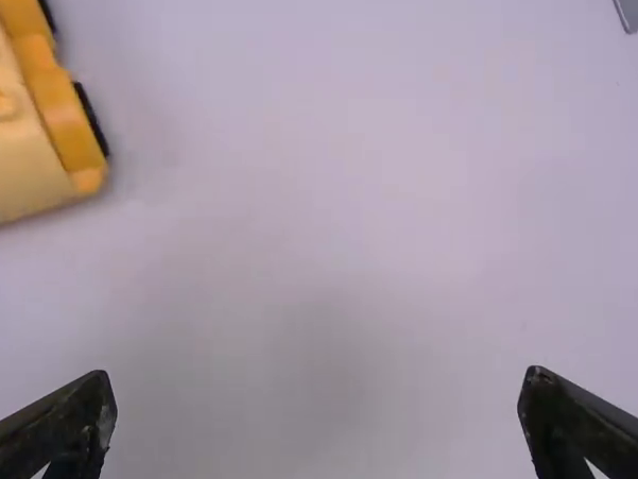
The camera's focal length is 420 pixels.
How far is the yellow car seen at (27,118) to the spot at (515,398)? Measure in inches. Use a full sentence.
The 3D distance between the yellow car seen at (27,118) and the spot at (515,398) comes to 9.2in.
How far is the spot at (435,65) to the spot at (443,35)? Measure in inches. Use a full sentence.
The 3D distance between the spot at (435,65) and the spot at (443,35) comes to 0.7in.
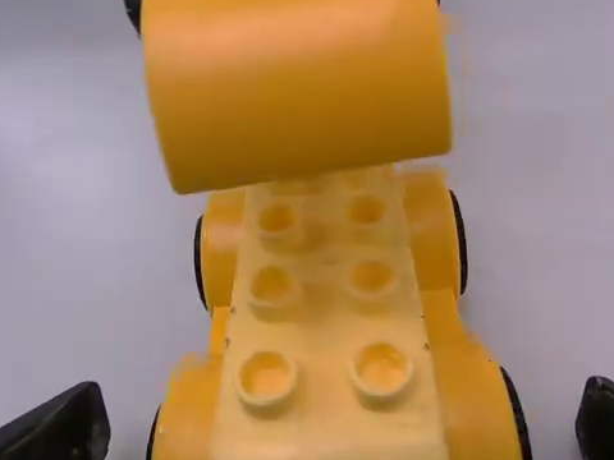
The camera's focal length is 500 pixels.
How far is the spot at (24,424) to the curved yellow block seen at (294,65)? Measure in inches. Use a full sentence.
The 3D distance between the spot at (24,424) and the curved yellow block seen at (294,65) comes to 2.6in.
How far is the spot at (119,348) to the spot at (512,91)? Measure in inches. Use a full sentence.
The 3D distance between the spot at (119,348) and the spot at (512,91) comes to 6.5in.
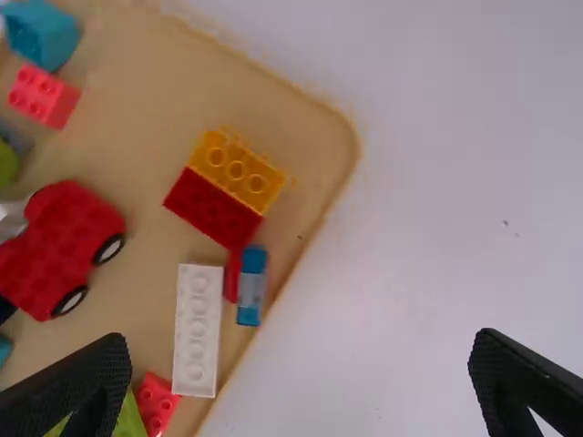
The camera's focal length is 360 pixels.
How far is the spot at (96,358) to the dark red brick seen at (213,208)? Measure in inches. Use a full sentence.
The 3D distance between the spot at (96,358) and the dark red brick seen at (213,208) comes to 6.7in.
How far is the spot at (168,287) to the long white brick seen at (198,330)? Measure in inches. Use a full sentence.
The 3D distance between the spot at (168,287) and the long white brick seen at (198,330) comes to 1.6in.
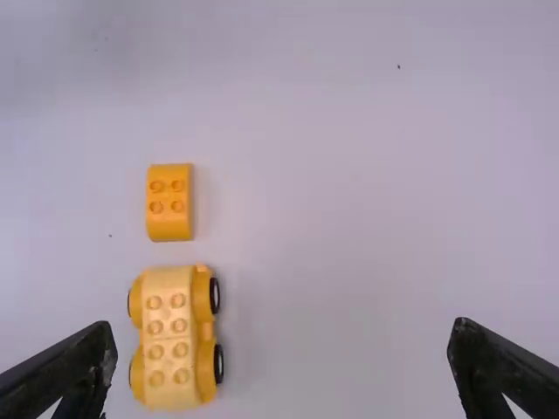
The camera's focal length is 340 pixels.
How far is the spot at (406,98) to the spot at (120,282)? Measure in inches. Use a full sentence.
The 3D distance between the spot at (406,98) and the spot at (120,282) comes to 11.0in.
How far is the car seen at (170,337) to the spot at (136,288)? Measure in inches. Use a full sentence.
The 3D distance between the car seen at (170,337) and the spot at (136,288) comes to 1.7in.
